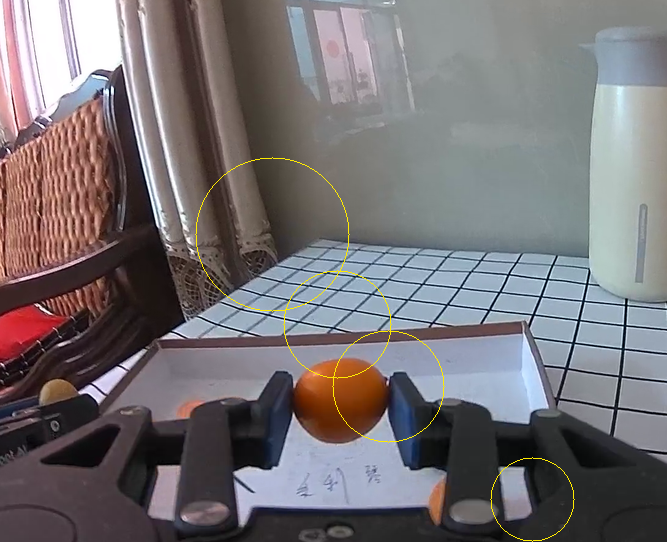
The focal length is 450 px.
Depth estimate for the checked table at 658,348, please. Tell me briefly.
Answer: Somewhere near 32.0 centimetres.
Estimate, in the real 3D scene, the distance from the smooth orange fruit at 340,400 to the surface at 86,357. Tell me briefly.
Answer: Approximately 79.6 centimetres.
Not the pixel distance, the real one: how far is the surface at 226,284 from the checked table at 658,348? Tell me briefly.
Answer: Around 63.5 centimetres.
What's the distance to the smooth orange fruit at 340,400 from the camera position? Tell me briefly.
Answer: 12.3 centimetres from the camera.
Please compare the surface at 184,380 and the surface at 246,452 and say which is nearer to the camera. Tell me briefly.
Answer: I'd say the surface at 246,452.
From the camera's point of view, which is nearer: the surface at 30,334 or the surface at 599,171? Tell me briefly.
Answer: The surface at 599,171, it seems.
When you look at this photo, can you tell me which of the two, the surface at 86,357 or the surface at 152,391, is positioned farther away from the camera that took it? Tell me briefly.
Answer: My answer is the surface at 86,357.
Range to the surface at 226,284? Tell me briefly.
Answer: 75.3 centimetres.
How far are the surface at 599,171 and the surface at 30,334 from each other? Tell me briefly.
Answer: I get 112.6 centimetres.
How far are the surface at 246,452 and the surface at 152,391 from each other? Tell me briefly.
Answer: It comes to 33.1 centimetres.
